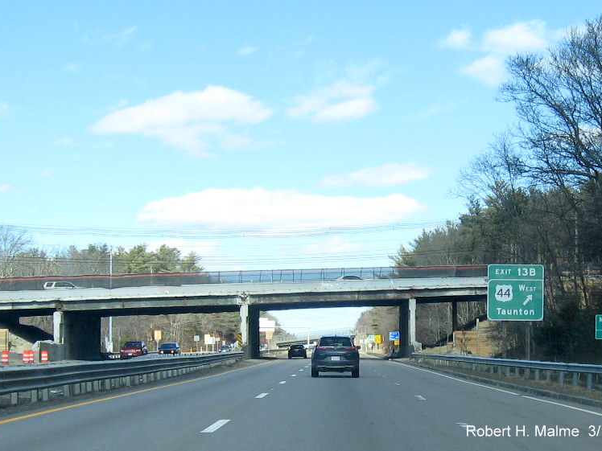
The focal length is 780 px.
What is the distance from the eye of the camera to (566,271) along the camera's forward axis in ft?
164

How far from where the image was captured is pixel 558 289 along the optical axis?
171 ft

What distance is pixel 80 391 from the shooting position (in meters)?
21.4

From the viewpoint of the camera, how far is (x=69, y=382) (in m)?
20.2

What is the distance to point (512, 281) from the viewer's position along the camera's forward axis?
32.1 meters

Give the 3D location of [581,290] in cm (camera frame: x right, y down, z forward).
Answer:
(1834, 426, 5071)

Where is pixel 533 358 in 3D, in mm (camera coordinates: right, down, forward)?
(14457, 8241, 48109)

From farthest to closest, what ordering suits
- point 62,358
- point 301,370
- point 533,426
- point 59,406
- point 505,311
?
1. point 62,358
2. point 301,370
3. point 505,311
4. point 59,406
5. point 533,426

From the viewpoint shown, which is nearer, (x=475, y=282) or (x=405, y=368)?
(x=405, y=368)

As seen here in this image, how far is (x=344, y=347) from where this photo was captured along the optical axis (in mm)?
32064

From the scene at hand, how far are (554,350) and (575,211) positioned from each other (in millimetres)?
8715

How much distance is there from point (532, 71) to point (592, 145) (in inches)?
210

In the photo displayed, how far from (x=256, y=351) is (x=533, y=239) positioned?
3177cm

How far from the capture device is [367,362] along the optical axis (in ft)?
209

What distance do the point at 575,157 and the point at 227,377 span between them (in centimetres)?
2259

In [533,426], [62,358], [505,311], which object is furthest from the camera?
[62,358]

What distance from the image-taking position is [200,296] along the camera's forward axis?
6443 centimetres

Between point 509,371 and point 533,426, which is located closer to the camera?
point 533,426

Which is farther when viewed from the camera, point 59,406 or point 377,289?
point 377,289

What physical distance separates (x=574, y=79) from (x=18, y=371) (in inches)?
1356

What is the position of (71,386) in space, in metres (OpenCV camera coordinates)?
(-6.17, 4.32, 20.81)

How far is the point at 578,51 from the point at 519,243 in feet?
59.1

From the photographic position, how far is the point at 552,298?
172ft
